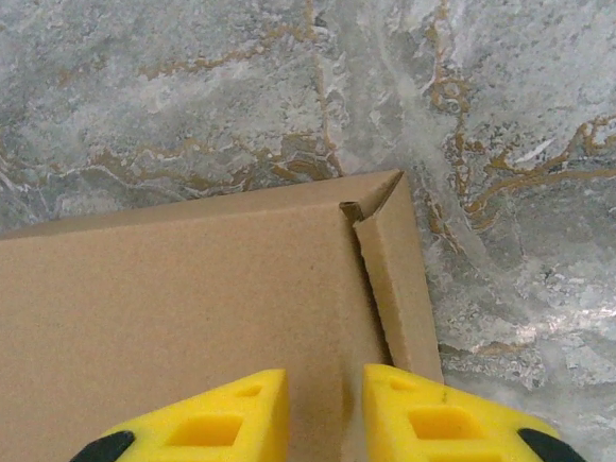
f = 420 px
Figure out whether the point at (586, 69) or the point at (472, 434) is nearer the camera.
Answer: the point at (472, 434)
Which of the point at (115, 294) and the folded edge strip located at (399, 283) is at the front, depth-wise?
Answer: the folded edge strip located at (399, 283)
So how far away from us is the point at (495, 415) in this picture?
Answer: about 6.7 centimetres
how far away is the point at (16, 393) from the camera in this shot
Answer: about 16.1 centimetres
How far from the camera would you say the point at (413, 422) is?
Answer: about 7.1 centimetres
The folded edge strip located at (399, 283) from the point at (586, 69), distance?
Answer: about 7.0 centimetres
